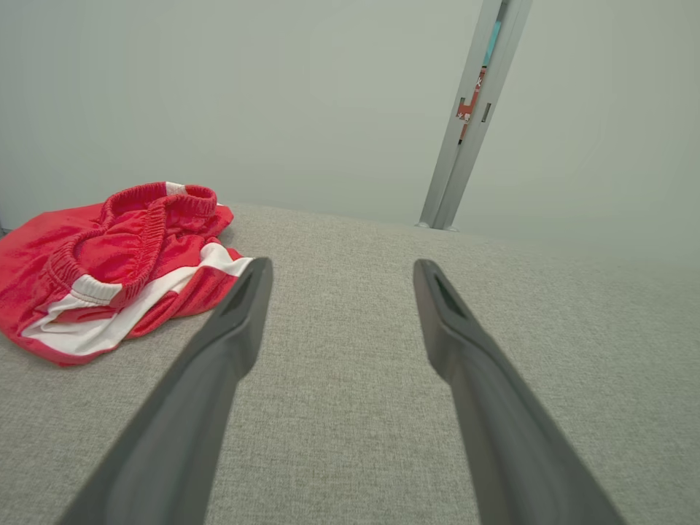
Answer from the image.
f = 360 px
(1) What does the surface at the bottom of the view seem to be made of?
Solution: It seems to be covered in a woven grey fabric.
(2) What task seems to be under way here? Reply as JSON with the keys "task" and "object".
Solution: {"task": "probably picking up or folding clothing", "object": "red and white garment"}
(3) What is the true 3D distance from point (39, 458) to the crumpled red garment at (106, 269)?
Solution: About 0.115m
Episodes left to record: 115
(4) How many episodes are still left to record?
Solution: 115 episodes
(5) Which is nearest the camera out of point (96, 267) and point (675, 272)?
Solution: Point (96, 267)
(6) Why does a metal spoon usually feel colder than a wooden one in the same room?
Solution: Metal conducts heat away from your hand faster than wood does.
(7) Could you check if the crumpled red garment at (106, 269) is closer to the camera than 0.11m? Reply YES or NO.
Solution: NO
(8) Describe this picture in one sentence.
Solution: Two dark grey gripper fingers reach over a grey fabric-like surface, with a crumpled red and white garment on the left and pale panels behind.
(9) Is point (12, 192) less than 1.7m out from the lens? Reply YES or NO.
Solution: YES
